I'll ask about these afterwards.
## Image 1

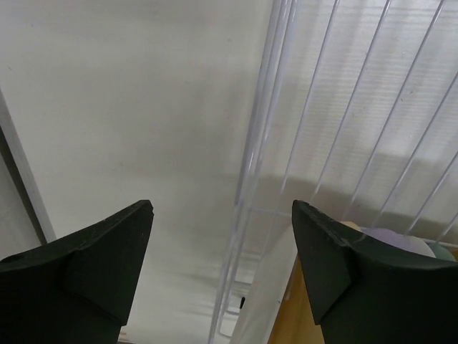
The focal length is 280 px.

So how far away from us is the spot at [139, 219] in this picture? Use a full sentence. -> The distance from the camera to the spot at [139, 219] is 134 millimeters.
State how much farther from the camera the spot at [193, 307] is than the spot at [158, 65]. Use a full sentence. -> The spot at [193, 307] is more remote from the camera than the spot at [158, 65] by 168 millimeters.
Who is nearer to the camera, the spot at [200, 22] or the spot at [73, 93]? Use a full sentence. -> Weighing the spot at [200, 22] against the spot at [73, 93] for camera distance, the nearer is the spot at [200, 22].
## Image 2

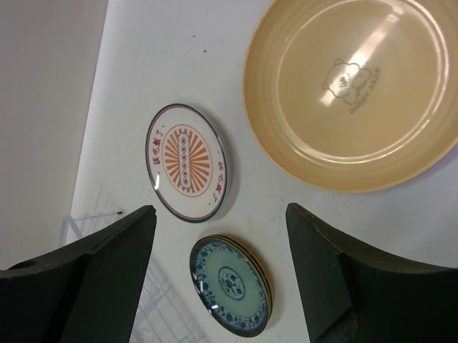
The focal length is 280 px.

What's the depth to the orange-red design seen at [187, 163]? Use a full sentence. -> From the lens, the orange-red design seen at [187, 163] is about 426 millimeters away.
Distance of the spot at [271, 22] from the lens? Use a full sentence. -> The distance between the camera and the spot at [271, 22] comes out to 274 millimeters.
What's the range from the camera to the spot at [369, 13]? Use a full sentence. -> The spot at [369, 13] lies at roughly 238 millimeters from the camera.
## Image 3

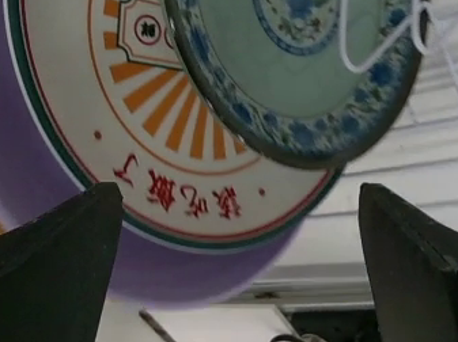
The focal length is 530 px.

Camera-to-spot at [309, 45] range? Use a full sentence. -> The distance between the lens and the spot at [309, 45] is 216 millimeters.
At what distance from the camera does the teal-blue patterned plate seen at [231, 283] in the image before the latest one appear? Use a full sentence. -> Measured from the camera, the teal-blue patterned plate seen at [231, 283] in the image before the latest one is 415 millimeters away.
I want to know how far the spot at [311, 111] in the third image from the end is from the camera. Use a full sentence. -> Measured from the camera, the spot at [311, 111] in the third image from the end is 228 millimeters away.
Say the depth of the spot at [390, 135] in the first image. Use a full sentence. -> In camera coordinates, the spot at [390, 135] in the first image has a depth of 230 millimeters.
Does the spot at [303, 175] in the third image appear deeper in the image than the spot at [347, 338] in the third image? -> No.
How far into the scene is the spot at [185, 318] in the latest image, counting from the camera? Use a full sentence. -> The spot at [185, 318] in the latest image has a depth from the camera of 629 millimeters.
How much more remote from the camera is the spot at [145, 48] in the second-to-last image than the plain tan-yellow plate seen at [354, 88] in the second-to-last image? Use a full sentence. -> The depth offset of the spot at [145, 48] in the second-to-last image relative to the plain tan-yellow plate seen at [354, 88] in the second-to-last image is 190 millimeters.
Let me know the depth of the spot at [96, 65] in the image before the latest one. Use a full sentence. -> The spot at [96, 65] in the image before the latest one lies at roughly 549 millimeters from the camera.
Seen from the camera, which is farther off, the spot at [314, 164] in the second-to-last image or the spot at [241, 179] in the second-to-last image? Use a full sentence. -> Checking the spot at [314, 164] in the second-to-last image against the spot at [241, 179] in the second-to-last image, the farther from the camera turns out to be the spot at [241, 179] in the second-to-last image.
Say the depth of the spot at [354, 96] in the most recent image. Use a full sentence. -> From where the picture was taken, the spot at [354, 96] in the most recent image is about 230 millimeters away.
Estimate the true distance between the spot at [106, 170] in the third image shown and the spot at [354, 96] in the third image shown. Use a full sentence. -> The segment joining the spot at [106, 170] in the third image shown and the spot at [354, 96] in the third image shown has a length of 112 millimeters.
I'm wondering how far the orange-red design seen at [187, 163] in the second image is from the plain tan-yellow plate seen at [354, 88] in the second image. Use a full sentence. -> The real-world distance between the plain tan-yellow plate seen at [354, 88] in the second image and the orange-red design seen at [187, 163] in the second image is approximately 253 millimeters.
